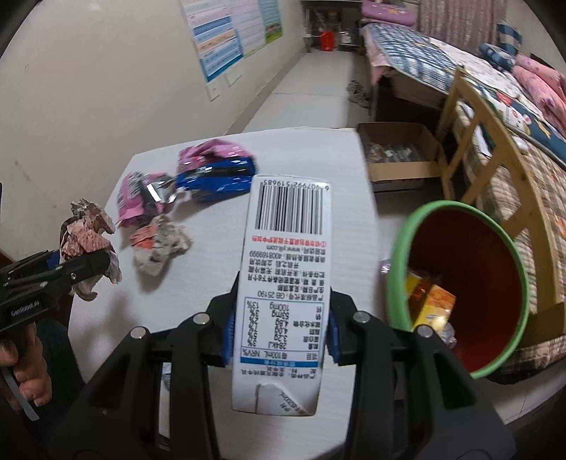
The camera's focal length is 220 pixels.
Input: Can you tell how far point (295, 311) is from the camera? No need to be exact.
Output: around 8 cm
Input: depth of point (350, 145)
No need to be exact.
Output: around 35 cm
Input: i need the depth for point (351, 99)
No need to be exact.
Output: around 122 cm
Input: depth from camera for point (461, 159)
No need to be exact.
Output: around 46 cm
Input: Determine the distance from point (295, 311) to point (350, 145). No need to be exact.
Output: around 34 cm
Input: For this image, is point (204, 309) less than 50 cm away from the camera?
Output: yep
